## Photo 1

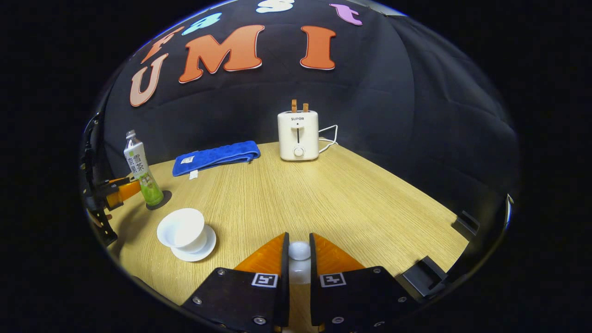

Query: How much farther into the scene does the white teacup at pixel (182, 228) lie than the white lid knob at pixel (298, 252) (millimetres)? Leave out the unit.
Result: 39
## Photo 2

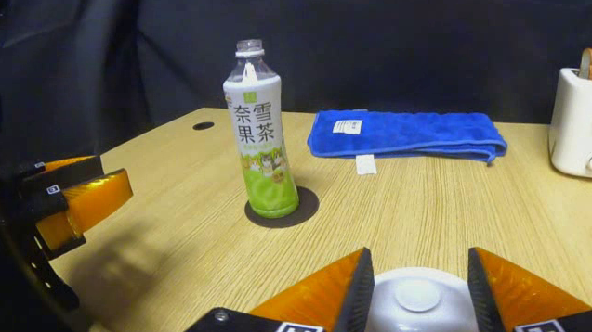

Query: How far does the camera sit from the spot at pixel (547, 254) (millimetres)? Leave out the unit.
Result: 217
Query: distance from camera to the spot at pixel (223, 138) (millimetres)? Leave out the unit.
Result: 664
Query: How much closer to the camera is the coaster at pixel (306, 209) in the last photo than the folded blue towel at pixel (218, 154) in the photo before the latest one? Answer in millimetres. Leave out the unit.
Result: 131
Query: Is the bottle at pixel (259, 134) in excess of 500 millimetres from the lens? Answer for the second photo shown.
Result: No.
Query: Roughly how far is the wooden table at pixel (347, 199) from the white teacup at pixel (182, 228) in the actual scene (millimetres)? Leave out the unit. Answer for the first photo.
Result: 307
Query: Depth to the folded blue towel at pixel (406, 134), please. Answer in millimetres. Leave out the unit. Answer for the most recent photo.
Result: 514
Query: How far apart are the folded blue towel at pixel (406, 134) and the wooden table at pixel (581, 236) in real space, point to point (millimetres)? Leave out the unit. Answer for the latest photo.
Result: 361
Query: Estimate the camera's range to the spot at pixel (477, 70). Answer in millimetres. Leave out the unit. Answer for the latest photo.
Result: 508
